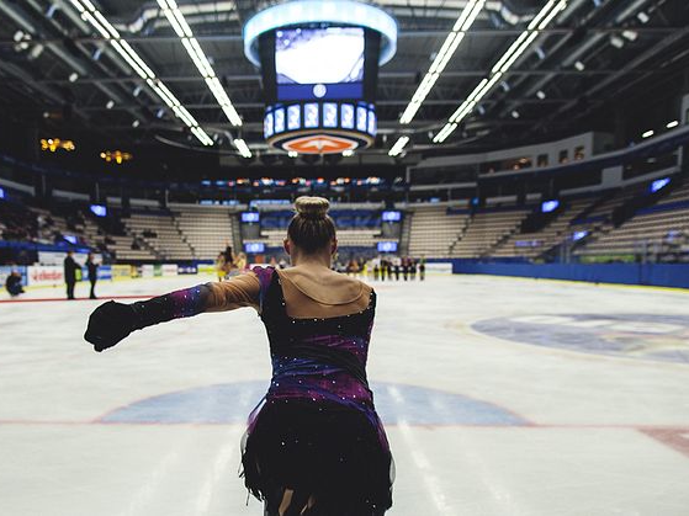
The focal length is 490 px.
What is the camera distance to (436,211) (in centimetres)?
5157

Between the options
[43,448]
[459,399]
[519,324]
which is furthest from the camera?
[519,324]

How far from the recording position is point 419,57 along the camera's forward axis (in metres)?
25.5

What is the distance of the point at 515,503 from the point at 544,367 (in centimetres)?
332

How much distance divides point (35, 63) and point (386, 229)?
118ft

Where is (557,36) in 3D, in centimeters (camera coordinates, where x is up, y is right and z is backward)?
(980, 935, -2244)

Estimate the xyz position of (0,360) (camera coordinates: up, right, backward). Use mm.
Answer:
(-1212, -4071, -5464)

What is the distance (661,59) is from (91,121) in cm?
3524

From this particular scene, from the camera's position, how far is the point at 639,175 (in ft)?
117

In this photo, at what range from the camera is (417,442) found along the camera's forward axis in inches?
123

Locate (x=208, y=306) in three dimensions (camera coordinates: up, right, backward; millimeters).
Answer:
(-142, -401, -1410)

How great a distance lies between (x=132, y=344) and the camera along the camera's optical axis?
6.72 meters

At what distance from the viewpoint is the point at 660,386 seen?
183 inches

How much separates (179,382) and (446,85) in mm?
28764

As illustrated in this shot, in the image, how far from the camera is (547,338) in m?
7.45

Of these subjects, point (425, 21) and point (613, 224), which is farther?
point (613, 224)

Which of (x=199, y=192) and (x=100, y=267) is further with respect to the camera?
(x=199, y=192)

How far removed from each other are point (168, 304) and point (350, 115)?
60.8 feet

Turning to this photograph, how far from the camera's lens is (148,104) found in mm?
31245

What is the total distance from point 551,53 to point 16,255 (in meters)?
27.4

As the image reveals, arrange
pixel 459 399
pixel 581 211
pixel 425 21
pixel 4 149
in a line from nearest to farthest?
pixel 459 399, pixel 425 21, pixel 4 149, pixel 581 211

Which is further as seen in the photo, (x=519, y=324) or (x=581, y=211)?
(x=581, y=211)

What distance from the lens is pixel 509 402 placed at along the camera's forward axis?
4082mm
